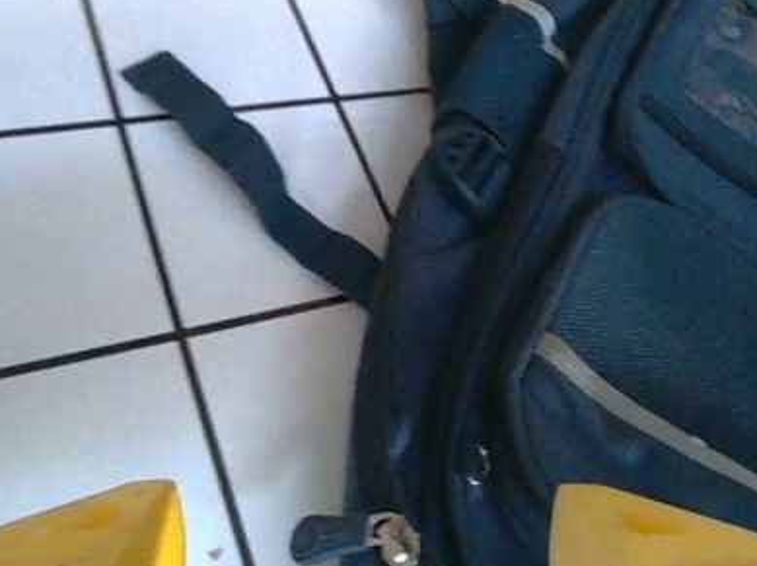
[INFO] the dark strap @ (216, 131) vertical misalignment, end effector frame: Down: 3 cm
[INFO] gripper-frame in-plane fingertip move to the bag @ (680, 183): Right: 14 cm; down: 5 cm
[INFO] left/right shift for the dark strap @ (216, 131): Left: 6 cm
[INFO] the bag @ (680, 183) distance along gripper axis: 23 cm
